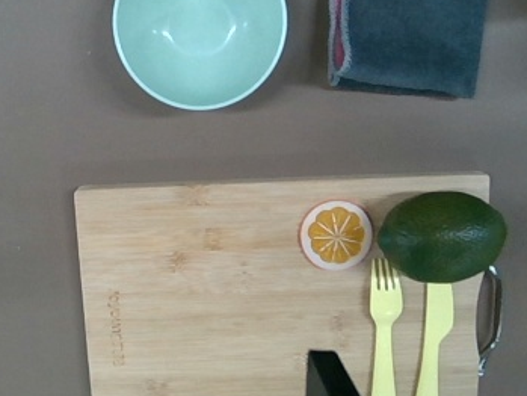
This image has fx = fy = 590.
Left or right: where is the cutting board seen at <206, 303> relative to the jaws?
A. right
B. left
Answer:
A
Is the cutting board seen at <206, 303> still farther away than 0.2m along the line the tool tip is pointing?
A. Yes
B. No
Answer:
A
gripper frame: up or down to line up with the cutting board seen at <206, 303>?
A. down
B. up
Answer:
A
